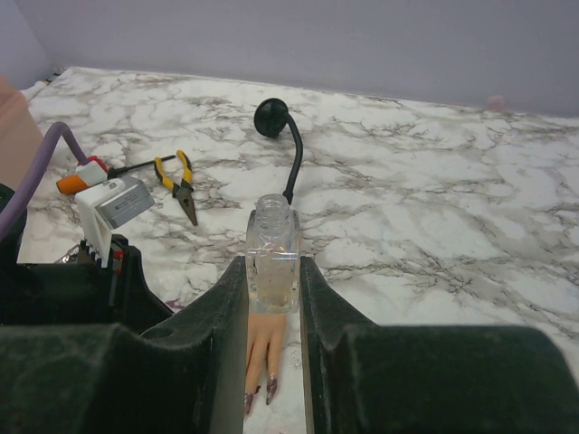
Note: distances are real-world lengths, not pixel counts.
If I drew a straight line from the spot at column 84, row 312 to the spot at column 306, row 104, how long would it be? About 0.547 m.
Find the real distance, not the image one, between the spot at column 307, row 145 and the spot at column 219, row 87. Around 0.268 m, point to point.
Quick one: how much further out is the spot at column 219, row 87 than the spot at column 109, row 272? About 0.465 m.
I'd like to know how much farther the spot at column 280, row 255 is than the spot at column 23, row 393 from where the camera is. 0.100 m.
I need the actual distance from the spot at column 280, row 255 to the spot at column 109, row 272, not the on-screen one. About 0.212 m, straight-line.
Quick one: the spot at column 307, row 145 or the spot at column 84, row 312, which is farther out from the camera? I'd go with the spot at column 307, row 145.
